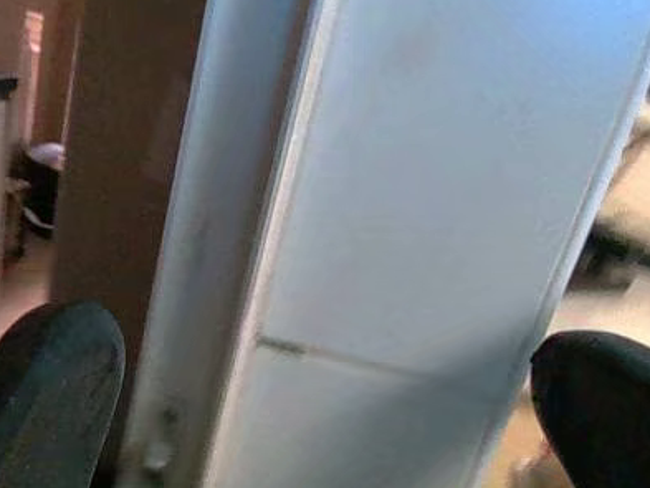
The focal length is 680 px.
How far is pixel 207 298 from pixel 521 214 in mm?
161

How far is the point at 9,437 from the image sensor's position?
62 millimetres

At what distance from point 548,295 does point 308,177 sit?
137 mm

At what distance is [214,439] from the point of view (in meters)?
0.356

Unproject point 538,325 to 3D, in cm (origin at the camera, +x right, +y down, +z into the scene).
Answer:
(11.0, 4.2, 35.5)

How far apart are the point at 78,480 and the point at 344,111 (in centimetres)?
25.9

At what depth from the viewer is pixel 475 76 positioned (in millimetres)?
322

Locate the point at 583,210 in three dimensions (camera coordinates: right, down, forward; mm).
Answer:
(125, -16, 340)

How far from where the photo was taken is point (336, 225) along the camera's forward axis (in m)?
0.333

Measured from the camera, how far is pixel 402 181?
33.0 cm

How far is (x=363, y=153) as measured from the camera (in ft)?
1.066

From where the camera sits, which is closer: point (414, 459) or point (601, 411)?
point (601, 411)

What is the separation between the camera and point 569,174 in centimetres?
33.4

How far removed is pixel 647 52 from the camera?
0.324m

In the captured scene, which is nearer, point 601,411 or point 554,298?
point 601,411

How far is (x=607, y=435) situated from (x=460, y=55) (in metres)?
0.259

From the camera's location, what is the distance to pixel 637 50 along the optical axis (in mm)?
324

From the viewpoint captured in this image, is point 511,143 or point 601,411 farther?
point 511,143

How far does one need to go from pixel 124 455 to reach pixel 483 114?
10.21 inches

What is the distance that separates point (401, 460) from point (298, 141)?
7.38 inches

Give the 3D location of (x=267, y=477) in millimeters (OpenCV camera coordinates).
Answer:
(-33, 132, 373)
